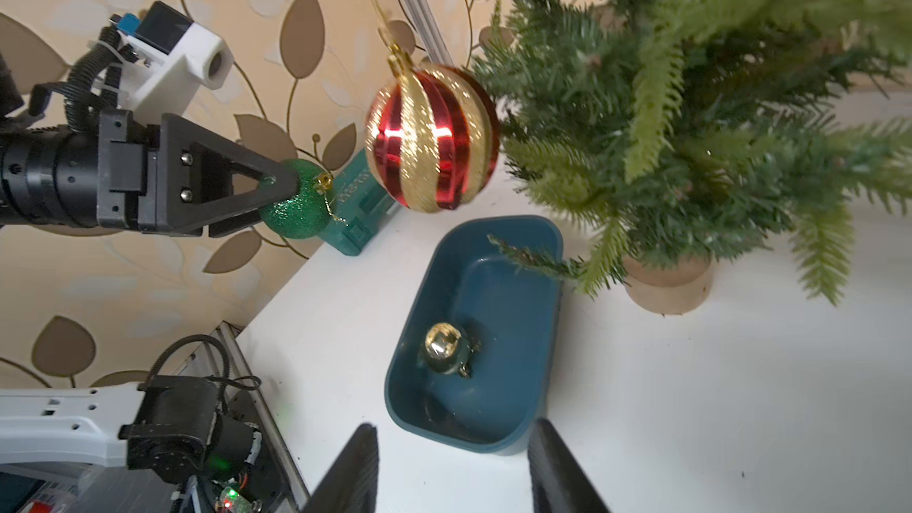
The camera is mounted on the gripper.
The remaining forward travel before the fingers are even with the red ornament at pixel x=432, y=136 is 114 millimetres.
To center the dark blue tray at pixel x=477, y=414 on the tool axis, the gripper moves 31 millimetres to the right and 229 millimetres down.
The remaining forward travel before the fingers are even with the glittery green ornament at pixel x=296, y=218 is 164 millimetres.
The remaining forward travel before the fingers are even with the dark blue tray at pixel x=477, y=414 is 196 millimetres.
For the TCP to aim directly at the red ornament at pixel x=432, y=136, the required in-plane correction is 8 millimetres to the left and 55 millimetres up.
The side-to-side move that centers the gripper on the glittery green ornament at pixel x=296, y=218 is 106 millimetres to the left.
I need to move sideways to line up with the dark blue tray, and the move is 31 millimetres to the right.
